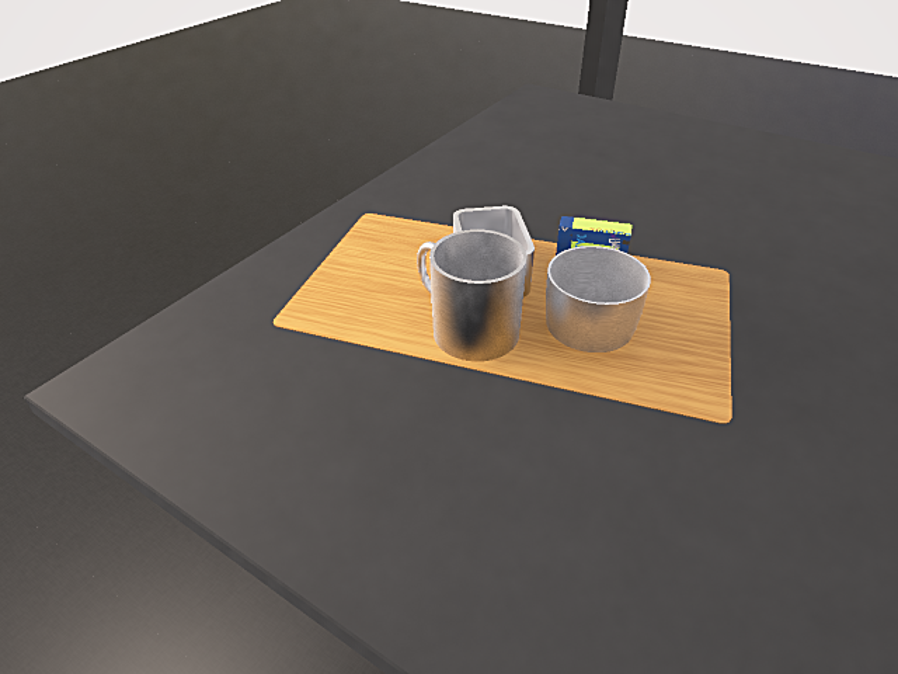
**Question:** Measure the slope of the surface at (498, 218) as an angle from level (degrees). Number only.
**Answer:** 90

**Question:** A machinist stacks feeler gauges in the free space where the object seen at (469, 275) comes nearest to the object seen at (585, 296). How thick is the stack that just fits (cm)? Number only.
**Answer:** 3

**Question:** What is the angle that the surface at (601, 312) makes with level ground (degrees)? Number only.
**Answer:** 90

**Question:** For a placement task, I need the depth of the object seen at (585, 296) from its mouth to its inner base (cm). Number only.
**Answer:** 7

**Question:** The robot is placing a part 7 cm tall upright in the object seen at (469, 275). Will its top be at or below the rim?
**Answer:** Yep

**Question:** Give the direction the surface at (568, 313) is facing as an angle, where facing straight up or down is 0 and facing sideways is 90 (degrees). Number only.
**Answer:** 88

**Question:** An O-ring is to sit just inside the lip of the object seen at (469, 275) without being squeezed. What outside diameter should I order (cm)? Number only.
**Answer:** 9

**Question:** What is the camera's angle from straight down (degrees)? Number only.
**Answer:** 49

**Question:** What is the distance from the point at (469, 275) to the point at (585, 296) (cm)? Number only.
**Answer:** 15

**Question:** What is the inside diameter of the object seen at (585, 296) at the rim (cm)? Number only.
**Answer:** 10

